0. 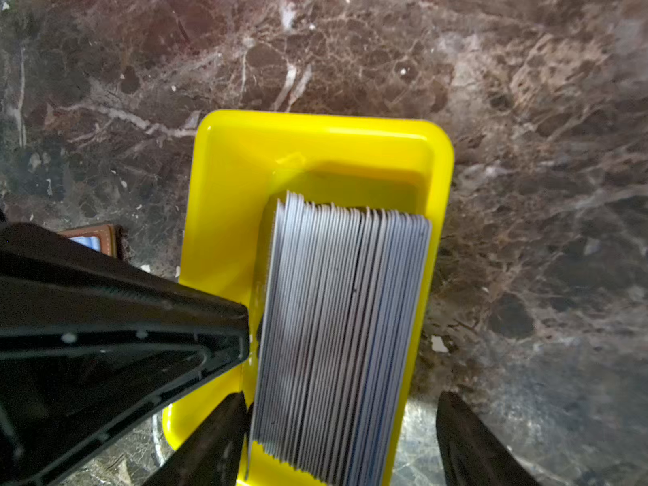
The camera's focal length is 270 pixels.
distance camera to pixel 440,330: 11.5 cm.
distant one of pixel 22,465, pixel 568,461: Pixel 568,461.
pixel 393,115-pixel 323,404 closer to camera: Pixel 323,404.
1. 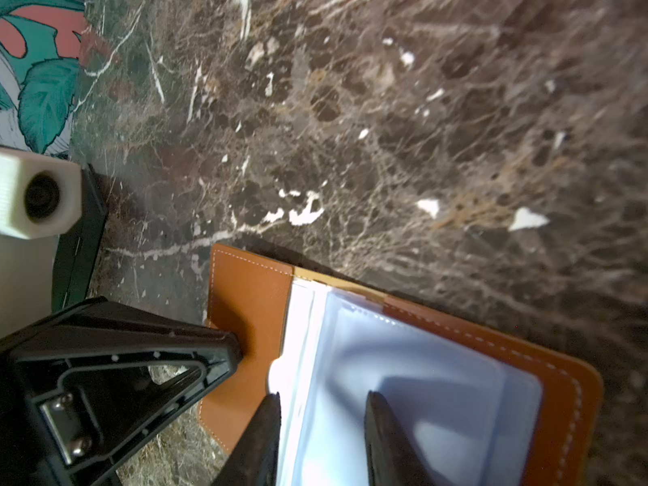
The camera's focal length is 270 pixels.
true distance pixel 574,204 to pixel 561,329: 3.2 cm.
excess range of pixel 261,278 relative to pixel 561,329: 6.1 cm.
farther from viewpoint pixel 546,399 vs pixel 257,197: Pixel 257,197.
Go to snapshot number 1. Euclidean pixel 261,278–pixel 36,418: 9.9 cm.
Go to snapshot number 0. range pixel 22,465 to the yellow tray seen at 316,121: 12.3 cm.
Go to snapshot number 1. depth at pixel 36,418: 10.2 cm.
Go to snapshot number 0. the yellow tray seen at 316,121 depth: 9.3 cm.
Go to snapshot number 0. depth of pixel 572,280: 9.8 cm.
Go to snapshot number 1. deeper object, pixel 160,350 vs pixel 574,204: Pixel 160,350.
